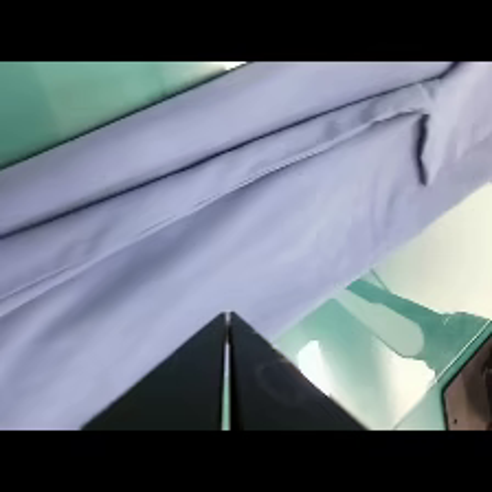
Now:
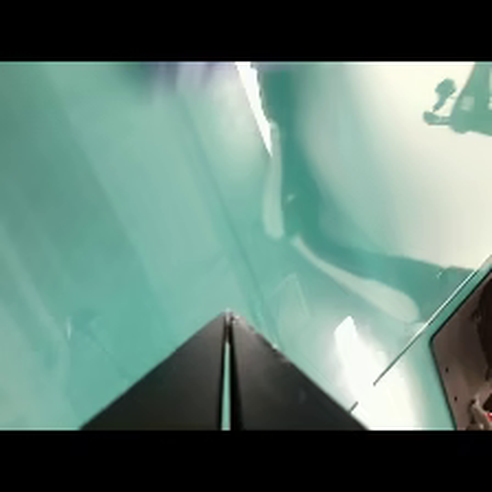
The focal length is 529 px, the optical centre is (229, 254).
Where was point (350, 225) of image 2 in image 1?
[383, 263]
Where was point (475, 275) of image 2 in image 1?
[489, 325]
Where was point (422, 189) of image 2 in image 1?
[453, 232]
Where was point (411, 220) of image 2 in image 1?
[439, 264]
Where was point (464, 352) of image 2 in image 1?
[471, 405]
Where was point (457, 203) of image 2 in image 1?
[482, 249]
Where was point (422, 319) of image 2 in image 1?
[438, 368]
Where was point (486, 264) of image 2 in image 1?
out of view
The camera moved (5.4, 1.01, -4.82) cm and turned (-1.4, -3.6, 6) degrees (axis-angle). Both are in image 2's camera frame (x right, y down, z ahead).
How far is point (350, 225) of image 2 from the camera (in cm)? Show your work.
In image 1: (383, 263)
Lens distortion: small
Without the rotation = (383, 263) rotated by (1.4, 3.6, -6) degrees = (419, 232)
Shift in x = 419 − 350 = 69 px
Pixels from centre = 419 − 229 = 190 px
Depth = (focal length × move right − pixels from centre × move ahead) / shift = (529 × 5.4 − 190 × (-4.82)) / 69 = (2856.6 − (-915.8)) / 69 = 3772.4 / 69 = 54.7 cm
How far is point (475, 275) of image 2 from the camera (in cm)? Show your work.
In image 1: (489, 325)
Lens distortion: small
Without the rotation = (489, 325) rotated by (1.4, 3.6, -6) degrees = (537, 284)
Shift in x = 537 − 475 = 62 px
Pixels from centre = 537 − 229 = 308 px
Depth = (focal length × move right − pixels from centre × move ahead) / shift = (529 × 5.4 − 308 × (-4.82)) / 62 = (2856.6 − (-1484.56)) / 62 = 4341.16 / 62 = 70.0 cm
